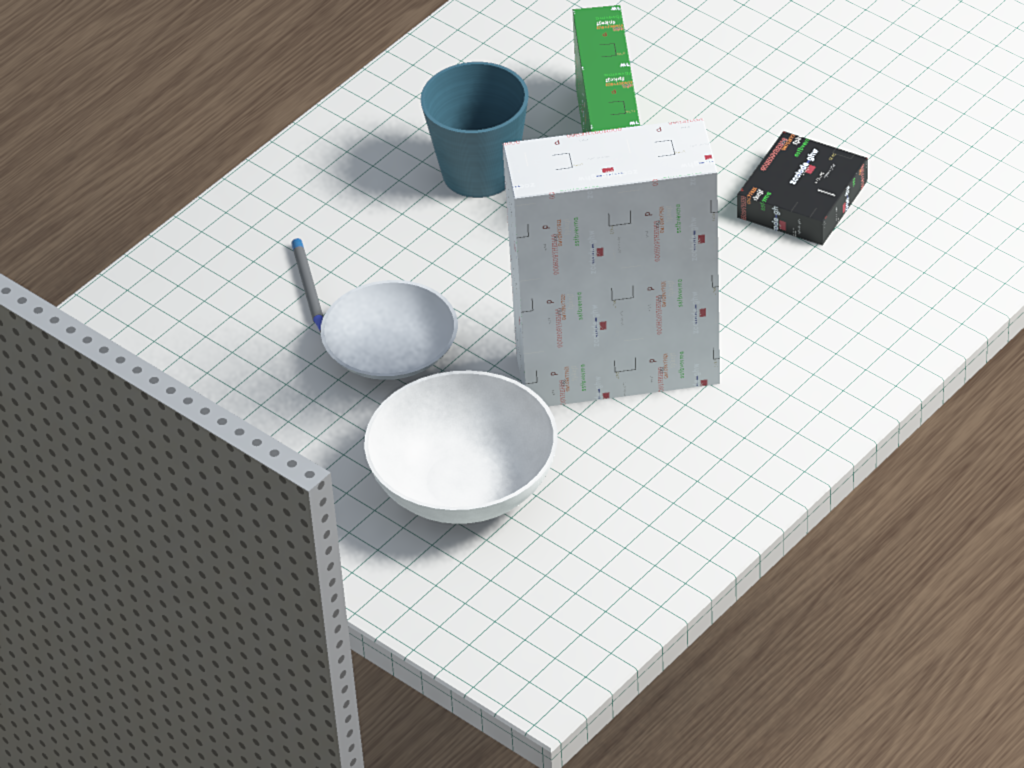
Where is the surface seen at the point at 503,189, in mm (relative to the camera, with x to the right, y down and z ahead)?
(-7, -159, 3306)

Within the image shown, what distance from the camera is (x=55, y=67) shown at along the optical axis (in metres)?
4.88

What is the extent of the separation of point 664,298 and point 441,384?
0.606 feet

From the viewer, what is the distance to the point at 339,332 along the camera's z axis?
3.18m

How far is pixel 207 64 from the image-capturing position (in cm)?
486.9

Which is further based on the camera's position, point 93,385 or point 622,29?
point 622,29

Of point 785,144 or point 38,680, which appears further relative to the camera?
point 785,144

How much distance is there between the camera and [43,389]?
8.555ft

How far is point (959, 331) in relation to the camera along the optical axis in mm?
3169

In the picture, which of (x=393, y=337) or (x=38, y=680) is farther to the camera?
(x=393, y=337)

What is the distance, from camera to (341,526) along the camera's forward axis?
3.05m

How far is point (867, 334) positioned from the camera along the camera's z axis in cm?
317.1

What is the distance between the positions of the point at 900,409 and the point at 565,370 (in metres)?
0.26

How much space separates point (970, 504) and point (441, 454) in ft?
4.35

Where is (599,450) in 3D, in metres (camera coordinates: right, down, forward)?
(0.067, 0.051, 3.096)

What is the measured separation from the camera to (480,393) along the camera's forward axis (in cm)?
309.9

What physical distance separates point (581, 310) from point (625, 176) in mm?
130

